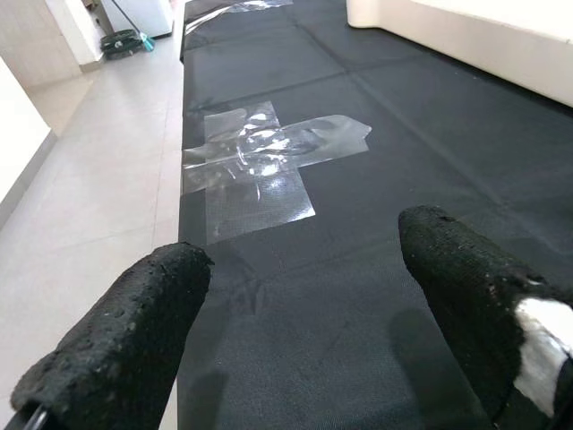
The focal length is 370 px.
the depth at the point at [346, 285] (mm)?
153 mm
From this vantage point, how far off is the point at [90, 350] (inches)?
2.3 in
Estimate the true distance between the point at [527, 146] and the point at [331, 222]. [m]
0.117 m
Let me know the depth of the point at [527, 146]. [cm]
19.9 cm
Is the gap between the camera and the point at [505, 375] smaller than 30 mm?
No
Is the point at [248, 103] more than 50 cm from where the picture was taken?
No
